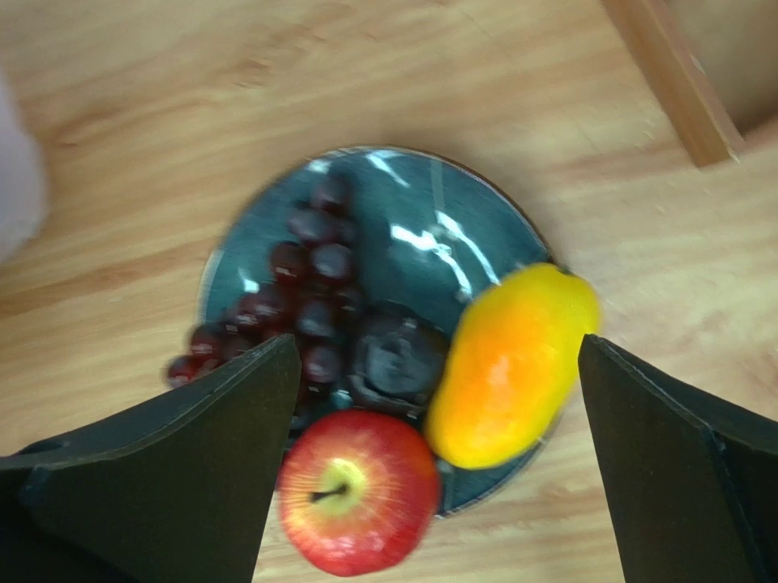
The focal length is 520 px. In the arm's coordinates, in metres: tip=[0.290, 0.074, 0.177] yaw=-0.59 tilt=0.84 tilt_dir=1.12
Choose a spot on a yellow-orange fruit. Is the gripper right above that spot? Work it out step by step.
Yellow-orange fruit: at (509, 364)
Spot straight below the gripper: (472, 316)
Gap right in the picture: about 0.018 m
Gap up in the picture: about -0.021 m
Picture right, in the arm's axes = (cos(yaw), sin(yaw)) = (cos(-0.59), sin(-0.59)) = (0.831, -0.556)
Picture up, in the arm's axes = (-sin(yaw), cos(yaw)) = (0.556, 0.831)
Move = gap right * picture right + gap up * picture up = 0.018 * (0.831, -0.556) + (-0.021) * (0.556, 0.831) = (0.003, -0.027) m
New position = tip + move = (0.290, 0.074) + (0.003, -0.027) = (0.293, 0.047) m
Length of the move = sqrt(0.003^2 + (-0.027)^2) = 0.027 m
Lined up (within 0.02 m)? 0.027 >= 0.02, so no
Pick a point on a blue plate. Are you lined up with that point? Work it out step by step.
Blue plate: at (438, 231)
Spot straight below the gripper: (472, 316)
Gap right in the picture: about -0.023 m
Gap up in the picture: about 0.042 m
Picture right, in the arm's axes = (cos(yaw), sin(yaw)) = (cos(-0.59), sin(-0.59)) = (0.831, -0.556)
Picture up, in the arm's axes = (-sin(yaw), cos(yaw)) = (0.556, 0.831)
Move = gap right * picture right + gap up * picture up = -0.023 * (0.831, -0.556) + 0.042 * (0.556, 0.831) = (0.004, 0.048) m
New position = tip + move = (0.290, 0.074) + (0.004, 0.048) = (0.294, 0.122) m
Length of the move = sqrt(0.004^2 + 0.048^2) = 0.048 m
Lined up (within 0.02 m)? 0.048 >= 0.02, so no
